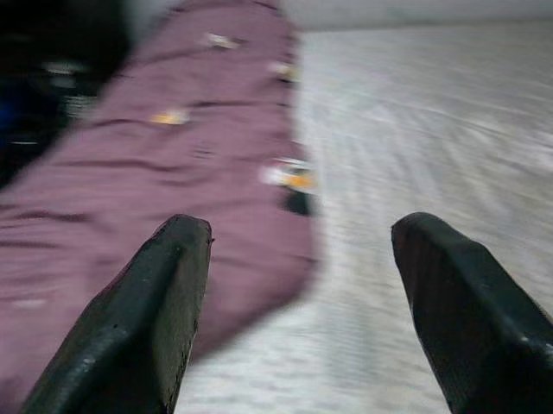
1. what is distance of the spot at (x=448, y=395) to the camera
7.4 cm
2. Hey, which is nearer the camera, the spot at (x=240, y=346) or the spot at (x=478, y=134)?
the spot at (x=240, y=346)
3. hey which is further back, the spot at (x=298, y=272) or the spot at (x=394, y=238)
the spot at (x=298, y=272)
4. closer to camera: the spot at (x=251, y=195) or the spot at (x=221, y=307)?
the spot at (x=221, y=307)
